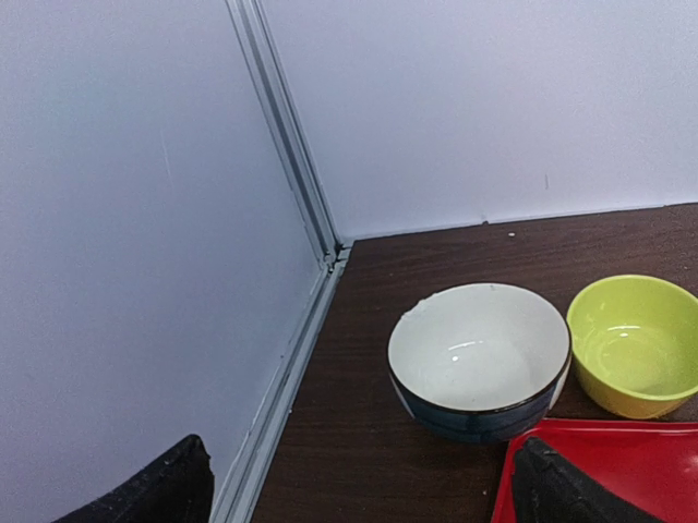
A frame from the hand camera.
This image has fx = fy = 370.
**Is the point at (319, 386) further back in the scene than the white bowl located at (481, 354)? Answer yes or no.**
Yes.

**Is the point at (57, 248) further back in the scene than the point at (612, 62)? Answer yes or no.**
No.

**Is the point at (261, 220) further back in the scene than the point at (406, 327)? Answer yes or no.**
Yes.

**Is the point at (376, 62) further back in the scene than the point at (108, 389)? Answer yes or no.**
Yes.

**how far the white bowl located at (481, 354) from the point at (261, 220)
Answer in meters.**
0.271 m.

